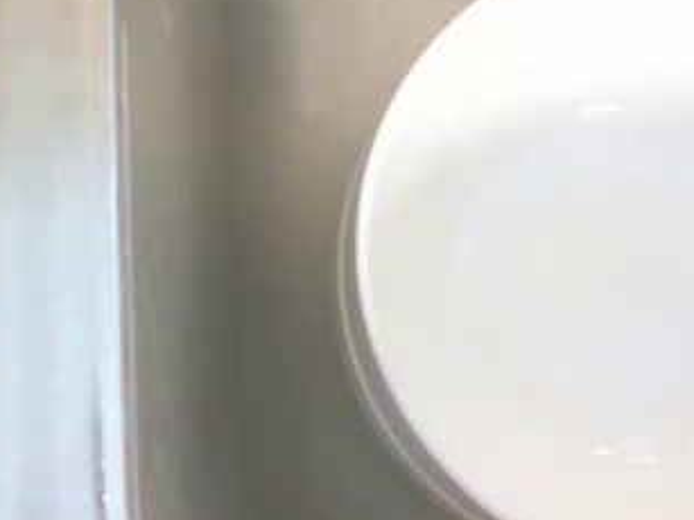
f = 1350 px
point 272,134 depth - 0.43 m.
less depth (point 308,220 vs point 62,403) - Point 62,403.
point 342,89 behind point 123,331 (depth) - 0.20 m.
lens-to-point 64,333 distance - 0.23 m.
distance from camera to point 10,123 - 0.23 m.
